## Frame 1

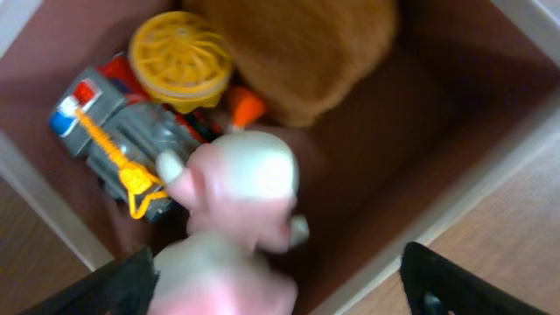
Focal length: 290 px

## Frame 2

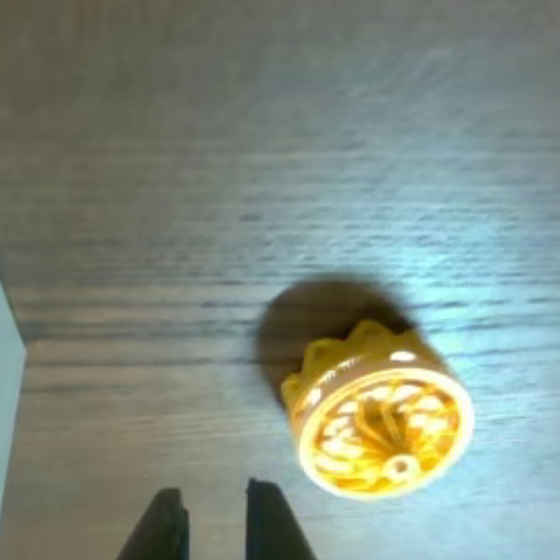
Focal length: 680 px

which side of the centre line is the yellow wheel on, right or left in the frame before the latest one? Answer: left
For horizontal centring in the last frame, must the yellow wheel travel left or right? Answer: left
